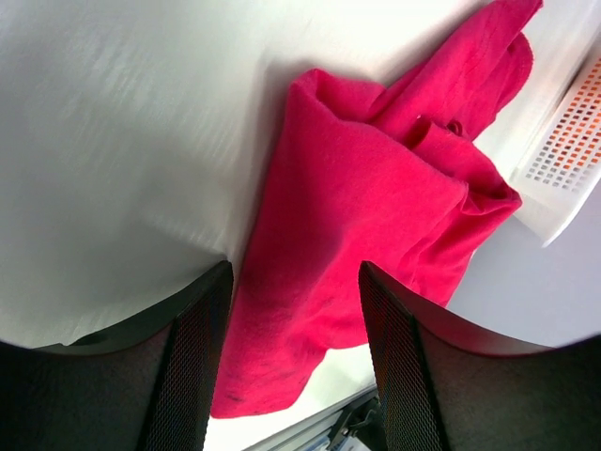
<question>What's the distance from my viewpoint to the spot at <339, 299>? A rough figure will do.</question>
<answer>19 centimetres</answer>
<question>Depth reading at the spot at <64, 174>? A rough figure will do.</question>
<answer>8 centimetres</answer>
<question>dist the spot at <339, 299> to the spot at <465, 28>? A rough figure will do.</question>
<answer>15 centimetres</answer>
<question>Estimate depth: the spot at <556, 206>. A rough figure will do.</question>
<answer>58 centimetres</answer>
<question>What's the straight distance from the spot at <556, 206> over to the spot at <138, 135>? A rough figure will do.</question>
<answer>66 centimetres</answer>
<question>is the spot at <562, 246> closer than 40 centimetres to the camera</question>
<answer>nope</answer>
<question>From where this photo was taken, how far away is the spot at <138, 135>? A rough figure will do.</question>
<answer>9 centimetres</answer>
